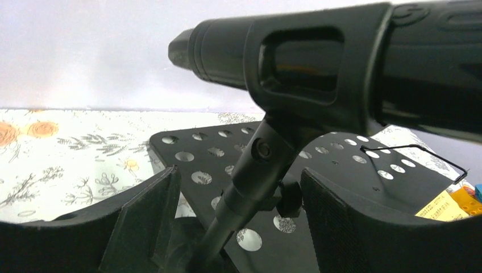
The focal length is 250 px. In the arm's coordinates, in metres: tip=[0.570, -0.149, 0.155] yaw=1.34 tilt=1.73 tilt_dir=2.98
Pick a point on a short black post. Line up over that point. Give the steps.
Short black post: pixel (250, 187)
Spot straight below the gripper: (194, 251)
Error right in the picture ≈ 0.002 m
Error up in the picture ≈ -0.025 m, after correcting for the viewing angle (in raw pixels, the point is above the landing spot)
Picture right, in the arm's axes = (cos(yaw), sin(yaw)) = (cos(1.34), sin(1.34)) = (0.229, 0.973)
Picture up, in the arm's axes = (-sin(yaw), cos(yaw)) = (-0.973, 0.229)
Move = error right × picture right + error up × picture up = 0.002 × (0.229, 0.973) + (-0.025) × (-0.973, 0.229) = (0.025, -0.004) m
Target = tip + move = (0.570, -0.149) + (0.025, -0.004) = (0.595, -0.153) m
Length of the move = √(0.025² + (-0.004)²) = 0.025 m
Lined up to begin with (within 0.02 m)? 0.025 ≥ 0.02, so no
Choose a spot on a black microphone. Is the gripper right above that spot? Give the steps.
Black microphone: pixel (318, 62)
Spot straight below the gripper: (194, 251)
Error right in the picture ≈ -0.003 m
Error up in the picture ≈ -0.027 m, after correcting for the viewing angle (in raw pixels, the point is above the landing spot)
Picture right, in the arm's axes = (cos(yaw), sin(yaw)) = (cos(1.34), sin(1.34)) = (0.229, 0.973)
Picture up, in the arm's axes = (-sin(yaw), cos(yaw)) = (-0.973, 0.229)
Move = error right × picture right + error up × picture up = -0.003 × (0.229, 0.973) + (-0.027) × (-0.973, 0.229) = (0.026, -0.009) m
Target = tip + move = (0.570, -0.149) + (0.026, -0.009) = (0.596, -0.158) m
Length of the move = √(0.026² + (-0.009)²) = 0.028 m
Lined up (within 0.02 m)? 0.028 ≥ 0.02, so no
